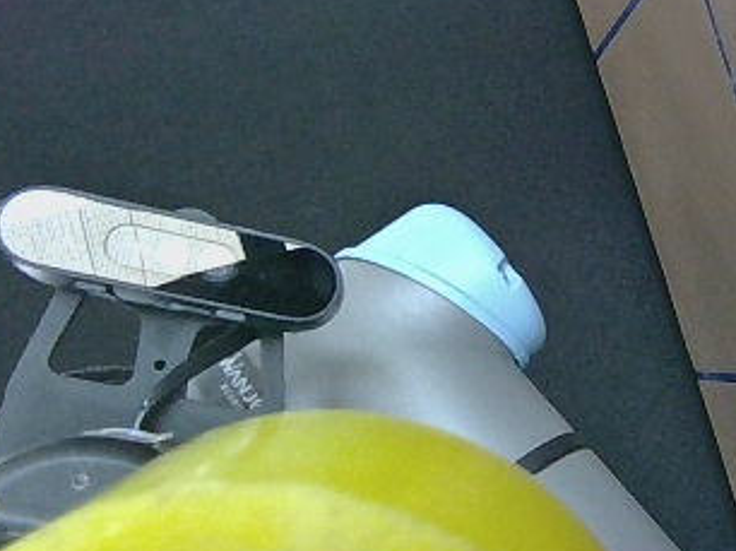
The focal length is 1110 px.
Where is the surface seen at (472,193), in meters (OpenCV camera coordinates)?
(0.125, -0.098, 1.323)

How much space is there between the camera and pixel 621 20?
3.819 ft

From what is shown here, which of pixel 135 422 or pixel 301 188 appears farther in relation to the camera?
pixel 301 188

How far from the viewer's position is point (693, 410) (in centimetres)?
128.8

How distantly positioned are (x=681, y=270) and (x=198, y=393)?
98.0 centimetres

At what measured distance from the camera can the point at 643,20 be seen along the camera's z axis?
108.8 cm

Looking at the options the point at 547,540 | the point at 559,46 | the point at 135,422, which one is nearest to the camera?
the point at 547,540

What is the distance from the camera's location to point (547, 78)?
4.350 feet

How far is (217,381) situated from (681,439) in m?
1.044

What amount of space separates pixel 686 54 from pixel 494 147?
0.360 metres

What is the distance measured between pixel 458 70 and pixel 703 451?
21.29 inches

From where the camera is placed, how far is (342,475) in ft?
0.430

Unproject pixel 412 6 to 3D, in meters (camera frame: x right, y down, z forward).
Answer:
(0.054, -0.324, 1.337)

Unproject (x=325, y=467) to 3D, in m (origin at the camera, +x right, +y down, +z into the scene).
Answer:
(-0.005, 0.023, 0.133)

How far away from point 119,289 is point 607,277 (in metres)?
1.049

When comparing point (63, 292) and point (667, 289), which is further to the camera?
point (667, 289)

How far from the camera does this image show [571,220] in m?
1.313

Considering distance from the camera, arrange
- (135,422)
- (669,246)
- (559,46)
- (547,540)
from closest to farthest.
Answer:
(547,540) < (135,422) < (669,246) < (559,46)

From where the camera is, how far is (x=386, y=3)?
1.338 m

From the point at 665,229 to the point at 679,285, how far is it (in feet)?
0.215

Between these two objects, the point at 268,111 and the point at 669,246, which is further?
the point at 268,111

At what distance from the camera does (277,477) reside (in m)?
0.131

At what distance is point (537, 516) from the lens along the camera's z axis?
0.136 metres
